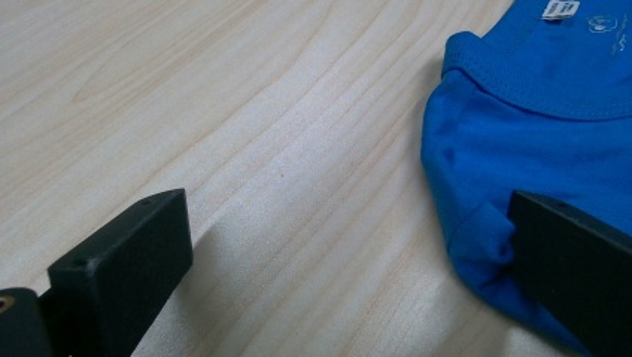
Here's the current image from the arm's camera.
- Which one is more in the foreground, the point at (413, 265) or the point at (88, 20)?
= point at (413, 265)
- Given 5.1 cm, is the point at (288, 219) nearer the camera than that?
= No.
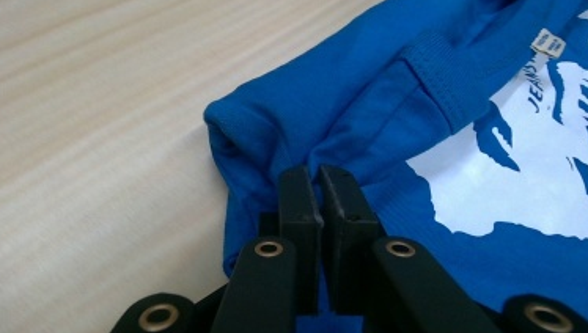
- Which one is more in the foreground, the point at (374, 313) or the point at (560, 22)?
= point at (374, 313)
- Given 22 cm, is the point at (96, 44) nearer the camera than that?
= Yes.
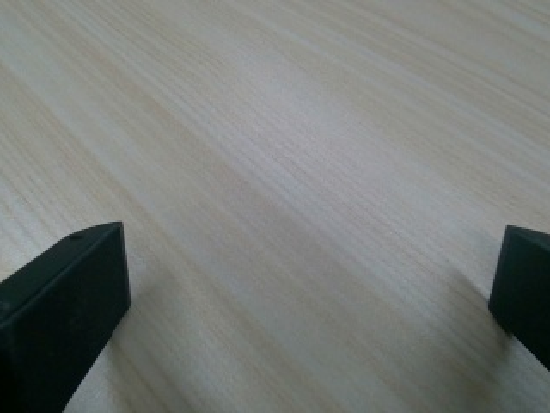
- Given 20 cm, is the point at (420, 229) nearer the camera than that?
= Yes.
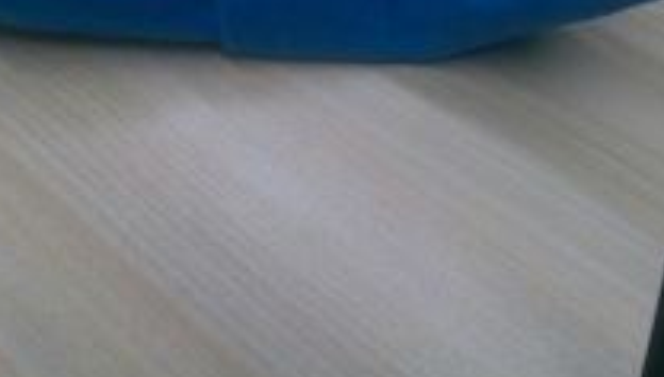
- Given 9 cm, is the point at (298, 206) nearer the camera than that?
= No.
